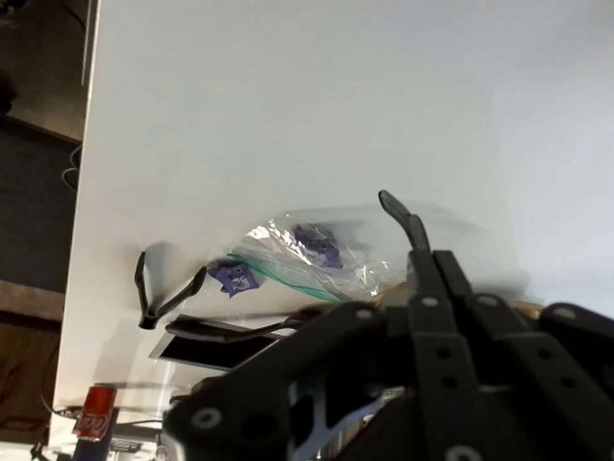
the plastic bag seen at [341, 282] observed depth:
56.0 centimeters
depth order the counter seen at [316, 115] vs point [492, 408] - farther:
the counter seen at [316, 115]
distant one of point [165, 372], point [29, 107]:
point [29, 107]
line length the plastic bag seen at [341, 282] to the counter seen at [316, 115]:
26.1 centimeters
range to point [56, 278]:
304.8 centimeters
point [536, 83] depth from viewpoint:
30.1 centimeters
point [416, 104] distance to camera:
32.8 centimeters
